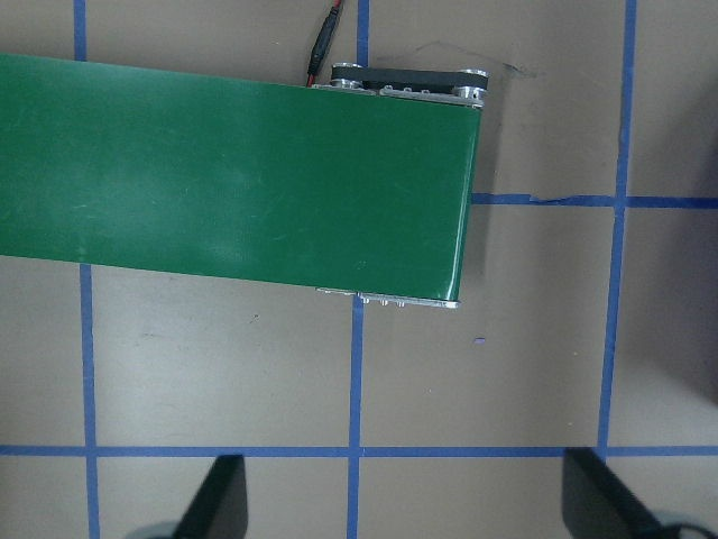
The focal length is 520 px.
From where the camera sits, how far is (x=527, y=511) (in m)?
0.504

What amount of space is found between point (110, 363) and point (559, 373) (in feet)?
1.367

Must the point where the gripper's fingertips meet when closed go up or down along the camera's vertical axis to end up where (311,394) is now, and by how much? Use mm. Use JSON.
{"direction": "down", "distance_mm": 60}

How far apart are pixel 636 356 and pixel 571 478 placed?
1.341ft

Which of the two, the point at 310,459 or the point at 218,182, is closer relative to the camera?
the point at 218,182

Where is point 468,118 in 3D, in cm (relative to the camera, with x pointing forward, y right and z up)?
(39.5, 7.8, 11.2)

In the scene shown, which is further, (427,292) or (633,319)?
(633,319)

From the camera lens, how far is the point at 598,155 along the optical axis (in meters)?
0.471

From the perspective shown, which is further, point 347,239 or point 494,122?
point 494,122

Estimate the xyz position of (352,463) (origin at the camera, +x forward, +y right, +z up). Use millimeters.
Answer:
(492, -12, -187)

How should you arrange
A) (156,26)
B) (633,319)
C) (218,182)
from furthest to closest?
(633,319) → (156,26) → (218,182)

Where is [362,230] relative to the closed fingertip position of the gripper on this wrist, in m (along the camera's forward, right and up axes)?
(0.243, -0.013, 0.087)

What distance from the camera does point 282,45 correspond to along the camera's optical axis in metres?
0.450

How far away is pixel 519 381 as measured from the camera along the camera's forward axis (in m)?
0.490

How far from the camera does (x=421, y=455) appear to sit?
49.4cm

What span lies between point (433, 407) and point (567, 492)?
0.353 meters

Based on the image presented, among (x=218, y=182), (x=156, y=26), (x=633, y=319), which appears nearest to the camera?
(x=218, y=182)

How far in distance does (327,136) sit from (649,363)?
369mm

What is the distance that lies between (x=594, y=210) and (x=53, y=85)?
0.459 m

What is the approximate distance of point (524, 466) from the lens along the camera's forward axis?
0.499m

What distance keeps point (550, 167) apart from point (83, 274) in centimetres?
43.1

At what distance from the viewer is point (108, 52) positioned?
44.5 cm

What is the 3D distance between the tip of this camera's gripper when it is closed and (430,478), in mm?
370

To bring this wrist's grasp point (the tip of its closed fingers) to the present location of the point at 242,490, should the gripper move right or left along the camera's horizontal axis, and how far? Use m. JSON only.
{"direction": "left", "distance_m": 0.045}

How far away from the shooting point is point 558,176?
0.472m

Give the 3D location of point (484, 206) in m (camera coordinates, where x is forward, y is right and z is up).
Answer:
(0.472, 0.108, 0.055)

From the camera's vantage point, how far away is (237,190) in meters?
0.396
